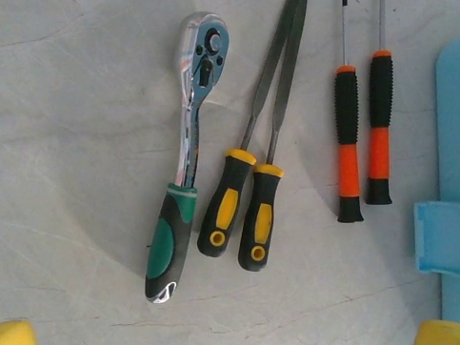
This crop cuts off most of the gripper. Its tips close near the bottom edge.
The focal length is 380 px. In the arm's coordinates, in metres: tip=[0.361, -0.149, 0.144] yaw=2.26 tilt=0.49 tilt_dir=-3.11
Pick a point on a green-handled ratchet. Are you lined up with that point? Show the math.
Green-handled ratchet: at (178, 198)
Spot straight below the gripper: (160, 254)
Error right in the picture ~ 0.009 m
Error up in the picture ~ 0.029 m
Picture right, in the arm's axes = (cos(yaw), sin(yaw)) = (cos(2.26), sin(2.26)) = (-0.636, 0.772)
Picture up, in the arm's axes = (-sin(yaw), cos(yaw)) = (-0.772, -0.636)
Move = error right * picture right + error up * picture up = 0.009 * (-0.636, 0.772) + 0.029 * (-0.772, -0.636) = (-0.028, -0.011) m
Target = tip + move = (0.361, -0.149) + (-0.028, -0.011) = (0.333, -0.160) m
Distance to move = sqrt((-0.028)**2 + (-0.011)**2) = 0.030 m
Lined up (within 0.02 m)? 0.030 >= 0.02, so no
